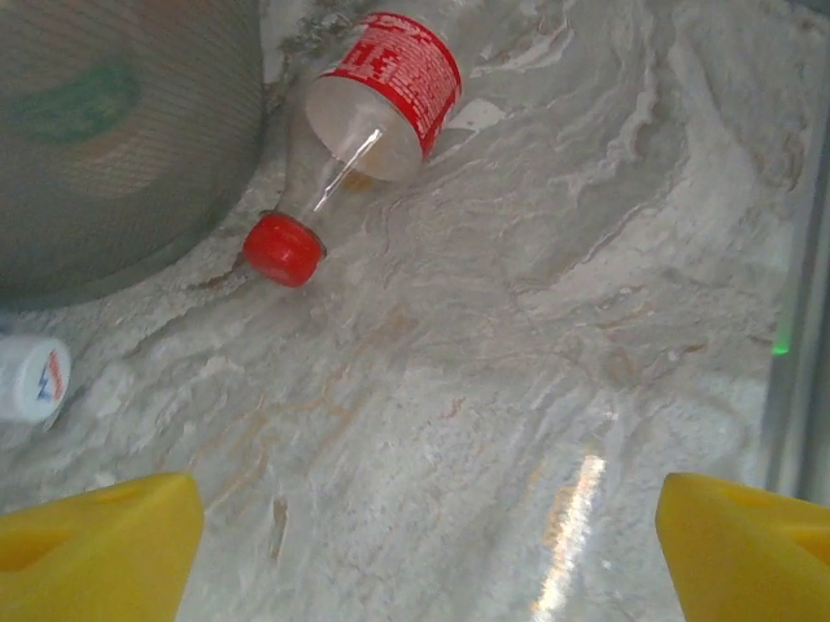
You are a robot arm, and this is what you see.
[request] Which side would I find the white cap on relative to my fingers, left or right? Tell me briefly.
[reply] Left, as far as I can tell.
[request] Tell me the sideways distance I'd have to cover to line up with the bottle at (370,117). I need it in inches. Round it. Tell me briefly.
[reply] Approximately 1 in left.
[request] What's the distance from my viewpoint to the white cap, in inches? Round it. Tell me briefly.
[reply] That's 7 in.
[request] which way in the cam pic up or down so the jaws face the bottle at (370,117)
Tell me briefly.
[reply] Head up to aim at the bottle at (370,117).
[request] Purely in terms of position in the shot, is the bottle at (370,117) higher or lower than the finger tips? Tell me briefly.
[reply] The bottle at (370,117) is higher in the shot.
